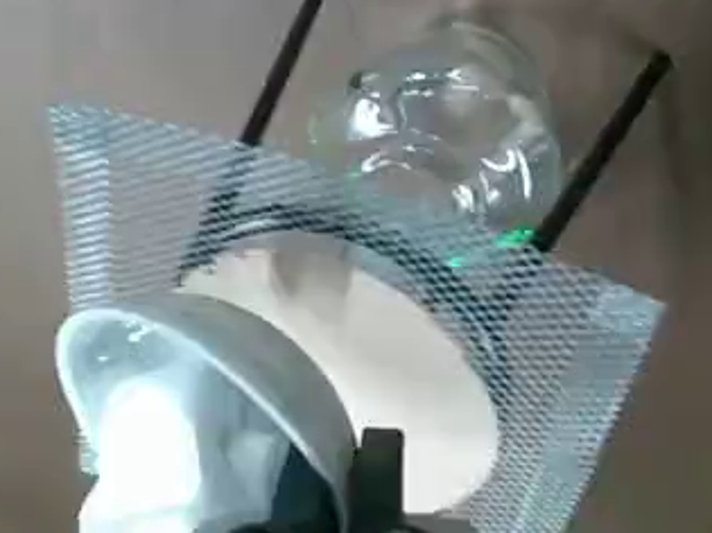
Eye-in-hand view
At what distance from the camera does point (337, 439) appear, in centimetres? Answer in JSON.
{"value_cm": 14.4}

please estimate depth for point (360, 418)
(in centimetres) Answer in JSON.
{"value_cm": 20.2}

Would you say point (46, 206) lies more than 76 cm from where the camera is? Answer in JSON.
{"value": false}

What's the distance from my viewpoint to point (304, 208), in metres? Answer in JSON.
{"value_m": 0.178}

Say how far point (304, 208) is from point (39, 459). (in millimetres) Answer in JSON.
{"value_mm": 434}

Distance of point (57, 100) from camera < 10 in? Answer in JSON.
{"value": false}

